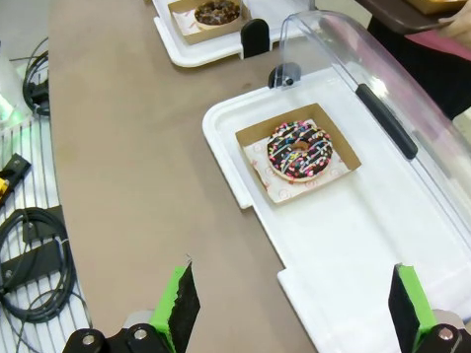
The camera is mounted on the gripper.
### Measure the width of the chocolate donut at [299, 147] from the image.
[A] 3.6 in
[B] 7.2 in
[A]

### Depth of the chocolate donut at [299, 147] from the viewer?
[A] 19.8 in
[B] 4.2 in
[C] 2.0 in
[D] 9.2 in
[A]

### How far away from the viewer does the cardboard box at [181, 9] sit?
[A] 17.7 in
[B] 27.0 in
[C] 11.6 in
[D] 41.2 in
[B]

